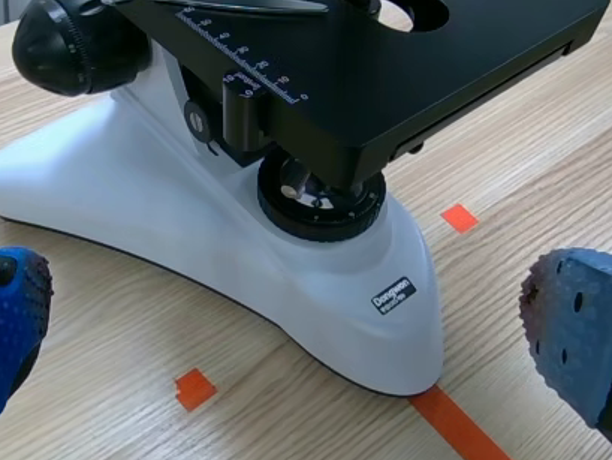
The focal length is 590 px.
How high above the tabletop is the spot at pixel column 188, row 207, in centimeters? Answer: 5.6 centimeters
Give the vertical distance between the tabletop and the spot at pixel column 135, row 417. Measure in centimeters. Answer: 0.0 centimeters
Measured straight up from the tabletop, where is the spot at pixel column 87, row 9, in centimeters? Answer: 14.6 centimeters
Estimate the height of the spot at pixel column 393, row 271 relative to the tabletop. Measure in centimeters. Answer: 6.0 centimeters
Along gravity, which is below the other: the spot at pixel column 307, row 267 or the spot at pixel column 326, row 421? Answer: the spot at pixel column 326, row 421
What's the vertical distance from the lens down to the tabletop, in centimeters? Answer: 29.6 centimeters
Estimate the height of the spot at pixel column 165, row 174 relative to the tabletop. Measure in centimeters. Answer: 5.9 centimeters
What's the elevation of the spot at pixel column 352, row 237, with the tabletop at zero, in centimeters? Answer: 7.3 centimeters
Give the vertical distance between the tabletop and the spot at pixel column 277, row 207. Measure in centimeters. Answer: 8.3 centimeters
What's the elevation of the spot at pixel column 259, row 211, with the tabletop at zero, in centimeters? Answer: 7.2 centimeters
